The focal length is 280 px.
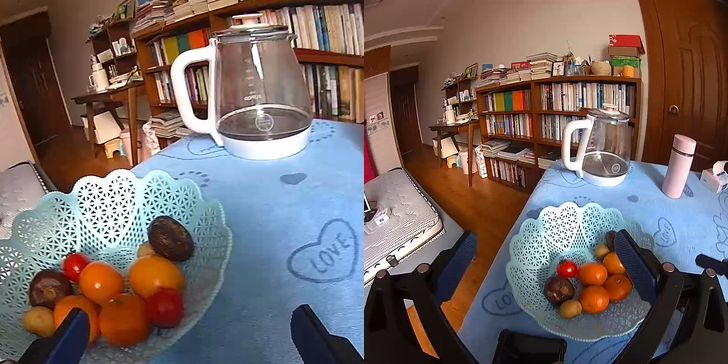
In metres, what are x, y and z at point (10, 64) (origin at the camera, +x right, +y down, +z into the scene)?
(-3.220, -2.372, 4.274)

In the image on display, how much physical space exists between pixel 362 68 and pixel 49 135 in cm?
547.1

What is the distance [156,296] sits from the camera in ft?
0.556

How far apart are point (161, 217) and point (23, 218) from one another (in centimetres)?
14.7

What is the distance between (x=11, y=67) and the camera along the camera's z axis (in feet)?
14.121

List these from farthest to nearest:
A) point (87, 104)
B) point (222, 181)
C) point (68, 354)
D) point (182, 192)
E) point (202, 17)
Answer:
point (87, 104) → point (202, 17) → point (222, 181) → point (182, 192) → point (68, 354)

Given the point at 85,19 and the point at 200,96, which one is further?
the point at 85,19

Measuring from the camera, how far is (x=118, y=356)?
0.149m

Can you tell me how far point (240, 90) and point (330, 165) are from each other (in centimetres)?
15.4

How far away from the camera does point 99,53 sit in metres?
2.674

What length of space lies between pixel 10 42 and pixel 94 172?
3.541 m

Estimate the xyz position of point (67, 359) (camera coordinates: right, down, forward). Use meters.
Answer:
(-0.040, 0.058, 0.076)

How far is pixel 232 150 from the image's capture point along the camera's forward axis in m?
0.403

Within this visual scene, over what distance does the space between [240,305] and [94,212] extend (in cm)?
17.9

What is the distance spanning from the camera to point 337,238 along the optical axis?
0.220 meters

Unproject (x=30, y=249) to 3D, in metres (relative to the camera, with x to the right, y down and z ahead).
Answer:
(-0.152, 0.061, 0.245)

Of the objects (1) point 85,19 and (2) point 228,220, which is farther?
(1) point 85,19

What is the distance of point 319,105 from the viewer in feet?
3.469

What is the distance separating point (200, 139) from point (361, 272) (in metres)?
0.347

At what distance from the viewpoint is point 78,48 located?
3.586 m

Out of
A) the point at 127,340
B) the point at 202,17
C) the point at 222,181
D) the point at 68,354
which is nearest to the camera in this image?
the point at 68,354

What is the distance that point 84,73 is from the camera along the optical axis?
12.310ft

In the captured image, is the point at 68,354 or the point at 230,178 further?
the point at 230,178
